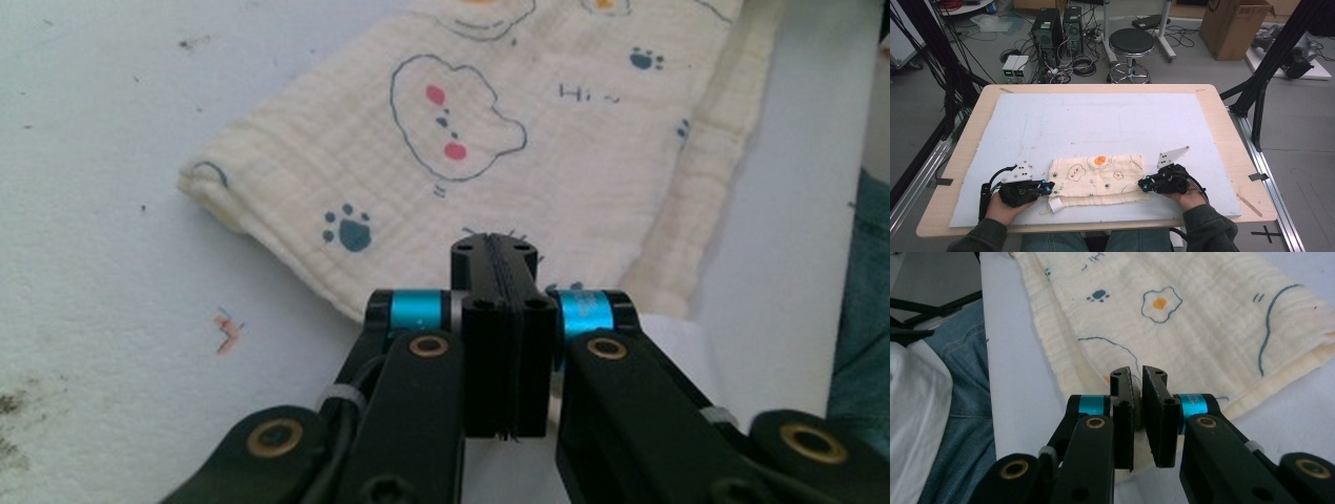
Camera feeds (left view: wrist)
Is the white label seen at 672,336 in front of the cloth seen at 473,136, as seen from the camera?
A) Yes B) No
Answer: A) Yes
Is the point at 654,364 in front of the point at 719,199, as seen from the camera?
A) Yes B) No
Answer: A) Yes
Is the point at 329,361 in front of the point at 103,131, as seen from the camera?
A) No B) Yes
Answer: B) Yes
Is the point at 313,232 in front of the point at 419,341, as seen from the camera?
A) No B) Yes
Answer: A) No
the depth at the point at 276,112?
A) 149 millimetres B) 225 millimetres
Answer: A) 149 millimetres
In three-dimensional space, how far apart are the white label seen at 672,336 and the point at 313,232?
A) 109 millimetres B) 53 millimetres
Answer: A) 109 millimetres
what's the real distance the cloth seen at 473,136 to the point at 329,361
A) 183 millimetres B) 100 millimetres
Answer: B) 100 millimetres
How far are the point at 419,341 and the point at 719,199 from each other?
A) 71 millimetres B) 147 millimetres C) 303 millimetres
Answer: B) 147 millimetres
